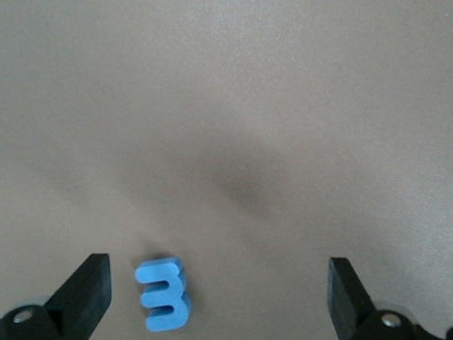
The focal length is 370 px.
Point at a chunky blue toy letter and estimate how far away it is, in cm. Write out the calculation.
Pixel: (165, 295)
Opposite edges: (156, 260), (172, 329)
Size in pixels = sqrt((172 - 156)^2 + (329 - 260)^2) = 71 px
Real size ≈ 3.9 cm
Distance from the camera = focal length * real size / size in pixels = 370 * 3.9 / 71 = 20.3 cm
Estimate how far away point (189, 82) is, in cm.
19.5
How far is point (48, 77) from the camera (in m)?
0.198
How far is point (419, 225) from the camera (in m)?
0.195
